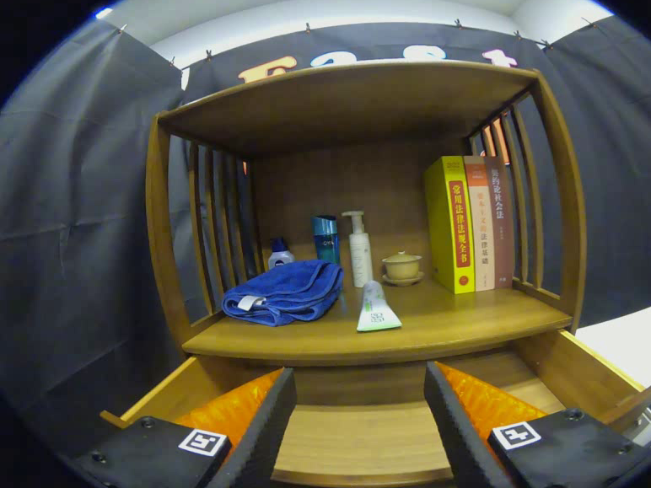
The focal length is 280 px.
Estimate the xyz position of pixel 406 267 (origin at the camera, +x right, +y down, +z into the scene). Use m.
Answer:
(0.162, 0.054, 0.540)

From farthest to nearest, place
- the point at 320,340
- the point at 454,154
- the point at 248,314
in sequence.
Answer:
the point at 454,154 > the point at 248,314 > the point at 320,340

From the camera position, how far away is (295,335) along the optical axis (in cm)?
34.8

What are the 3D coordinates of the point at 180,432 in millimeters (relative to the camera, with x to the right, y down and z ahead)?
(-55, 73, 64)

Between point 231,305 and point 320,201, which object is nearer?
point 231,305

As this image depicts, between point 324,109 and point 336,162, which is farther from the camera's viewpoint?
point 336,162

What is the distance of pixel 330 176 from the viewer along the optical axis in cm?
62.9

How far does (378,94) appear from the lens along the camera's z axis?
0.352 m

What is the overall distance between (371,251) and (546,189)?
622mm

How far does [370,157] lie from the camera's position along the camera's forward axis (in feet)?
2.001

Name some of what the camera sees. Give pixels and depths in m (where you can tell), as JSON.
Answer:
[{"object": "folded blue towel", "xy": [283, 291], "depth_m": 0.418}, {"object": "drawer", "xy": [359, 447]}, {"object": "small white bottle", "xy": [279, 254], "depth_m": 0.627}, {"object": "white pump bottle", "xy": [360, 249], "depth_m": 0.596}, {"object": "wooden cabinet", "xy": [363, 118], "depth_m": 0.448}, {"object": "small lidded cup", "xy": [402, 267], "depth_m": 0.541}]

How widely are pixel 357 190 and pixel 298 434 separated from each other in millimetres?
561

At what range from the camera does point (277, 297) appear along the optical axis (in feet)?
1.349

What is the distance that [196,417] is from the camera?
3.32 inches

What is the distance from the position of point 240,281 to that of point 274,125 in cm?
35.5

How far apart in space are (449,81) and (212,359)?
57.7cm

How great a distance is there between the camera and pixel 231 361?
1.328 feet

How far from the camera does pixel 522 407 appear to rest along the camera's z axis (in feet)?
0.231
